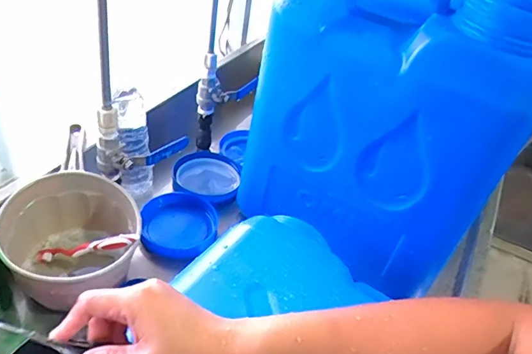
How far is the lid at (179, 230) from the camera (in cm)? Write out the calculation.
Endpoints: (141, 225), (218, 225)
True span ≈ 12.1 cm
Span in the image = 218 - 141 = 77 px
Focal length ≈ 460 px
Distance = focal length * true span / span in the image = 460 * 12.1 / 77 = 72.3 cm
